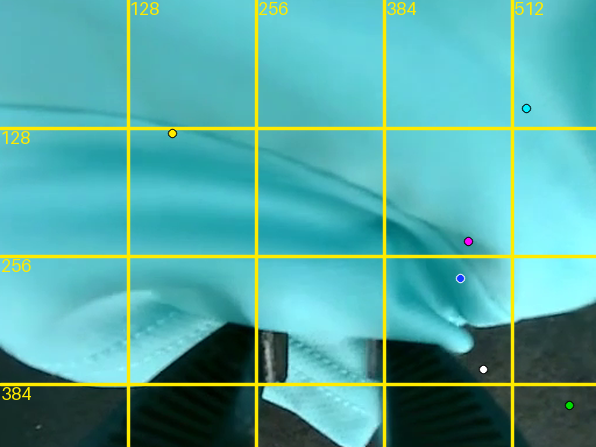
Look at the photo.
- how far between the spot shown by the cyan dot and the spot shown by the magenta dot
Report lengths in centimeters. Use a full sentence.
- Measured point to point, the spot shown by the cyan dot and the spot shown by the magenta dot are 3 centimetres apart.
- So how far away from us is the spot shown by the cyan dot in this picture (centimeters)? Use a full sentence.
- The spot shown by the cyan dot is at a depth of 10 centimetres.
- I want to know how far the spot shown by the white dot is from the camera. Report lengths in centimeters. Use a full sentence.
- The z-distance from the camera to the spot shown by the white dot is 13 centimetres.
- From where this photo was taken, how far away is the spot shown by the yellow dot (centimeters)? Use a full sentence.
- The z-distance from the camera to the spot shown by the yellow dot is 11 centimetres.
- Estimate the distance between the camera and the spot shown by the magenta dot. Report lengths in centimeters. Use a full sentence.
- In camera coordinates, the spot shown by the magenta dot has a depth of 11 centimetres.
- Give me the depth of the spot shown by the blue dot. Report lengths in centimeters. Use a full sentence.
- The estimated depth of the spot shown by the blue dot from the camera is 11 centimetres.
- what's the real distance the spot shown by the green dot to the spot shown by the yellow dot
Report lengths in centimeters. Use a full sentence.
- Going straight from the spot shown by the green dot to the spot shown by the yellow dot covers 12 centimetres.
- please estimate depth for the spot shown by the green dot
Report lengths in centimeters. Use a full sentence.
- The range from the camera to the spot shown by the green dot is 13 centimetres.
